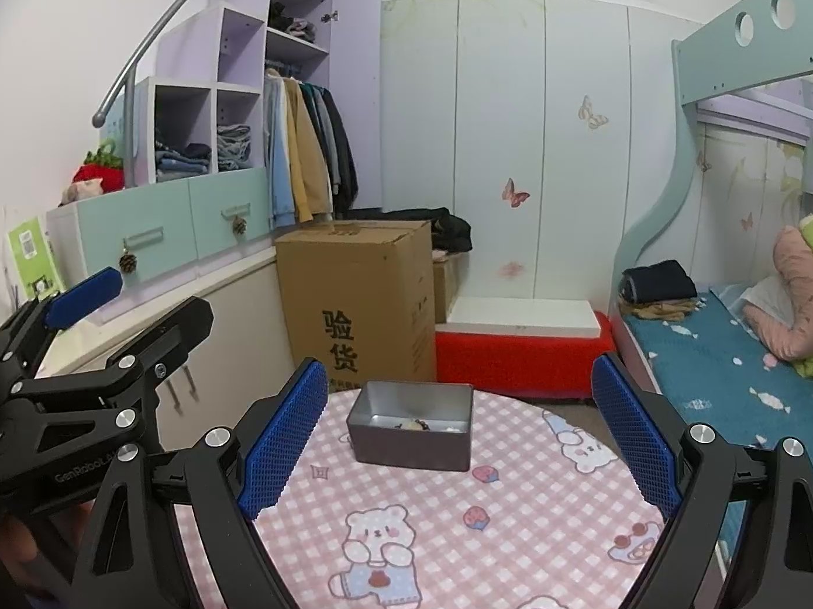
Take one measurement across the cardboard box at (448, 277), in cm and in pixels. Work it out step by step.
Physical span: about 25.3 cm
Opposite edges: (448, 255), (448, 315)
Span in pixels = 315 - 255 = 60 px
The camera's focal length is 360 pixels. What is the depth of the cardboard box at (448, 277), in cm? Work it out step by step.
Distance from the camera = focal length * physical span / span in pixels = 360 * 25.3 / 60 = 151.8 cm
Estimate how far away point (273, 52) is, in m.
1.235
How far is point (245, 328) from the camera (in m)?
0.967
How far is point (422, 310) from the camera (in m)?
1.216
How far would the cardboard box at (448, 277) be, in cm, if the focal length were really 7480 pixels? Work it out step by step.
Distance from the camera = focal length * physical span / span in pixels = 7480 * 25.3 / 60 = 3154.1 cm
